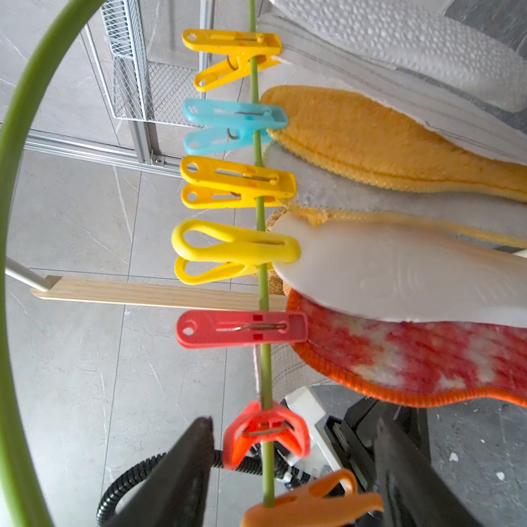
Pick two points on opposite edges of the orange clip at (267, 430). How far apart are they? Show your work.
Physical size: about 3.1 cm
Edge pixels: (223, 439), (305, 424)
Size in the image = sqrt((305 - 223)^2 + (439 - 424)^2) = 83 px
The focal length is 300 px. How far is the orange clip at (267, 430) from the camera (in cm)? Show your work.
Distance from the camera = focal length * physical size / size in the image = 300 * 3.1 / 83 = 11.2 cm
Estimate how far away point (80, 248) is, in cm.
70.7
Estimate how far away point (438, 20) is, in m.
0.182
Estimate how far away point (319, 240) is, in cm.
15.5
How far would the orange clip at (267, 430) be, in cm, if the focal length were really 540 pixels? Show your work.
Distance from the camera = focal length * physical size / size in the image = 540 * 3.1 / 83 = 20.2 cm
